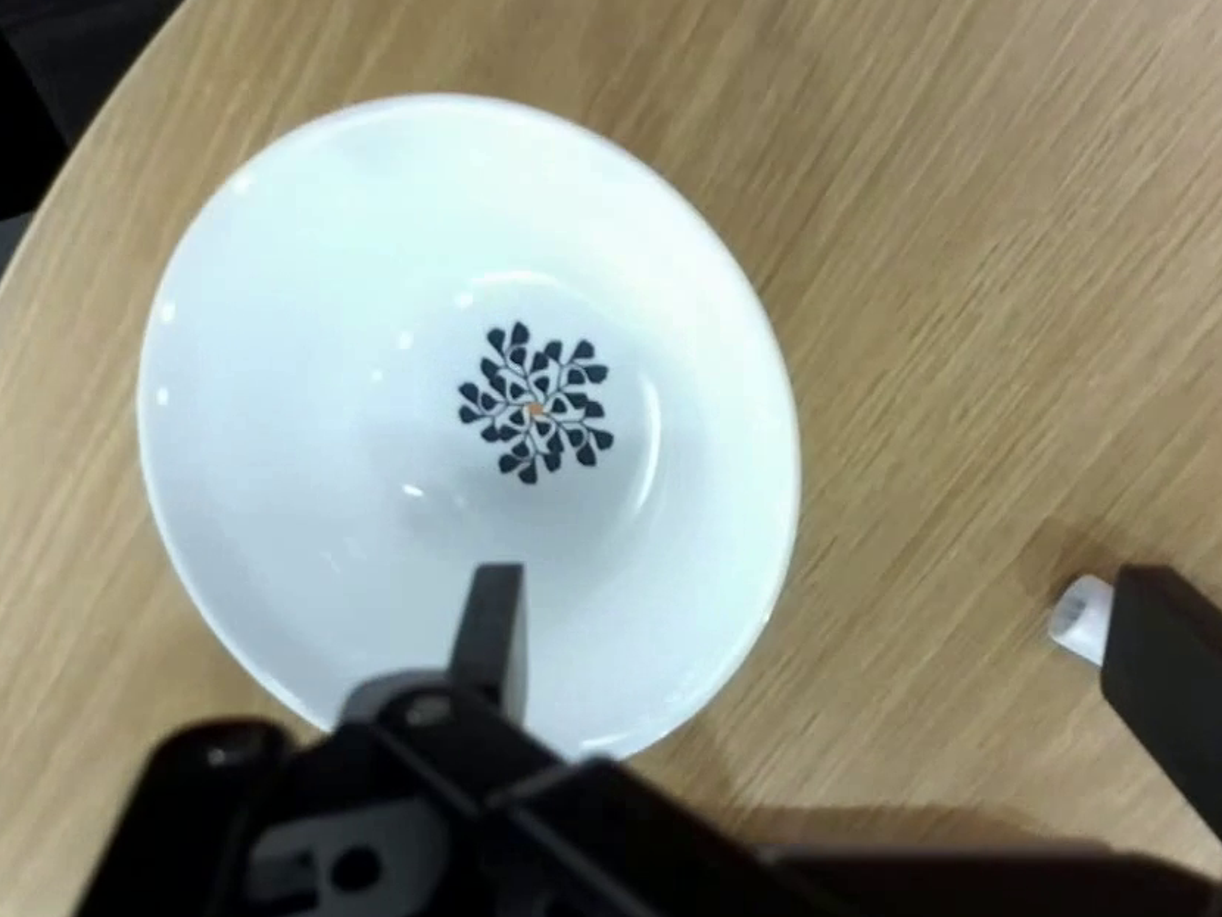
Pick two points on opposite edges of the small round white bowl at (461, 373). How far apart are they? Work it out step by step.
True span ≈ 14.0 cm
Edges: (139, 384), (798, 455)
Span in the image = sqrt((798 - 139)^2 + (455 - 384)^2) = 663 px
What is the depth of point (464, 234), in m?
0.252
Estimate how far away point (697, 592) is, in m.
0.244
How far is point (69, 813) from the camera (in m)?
0.357
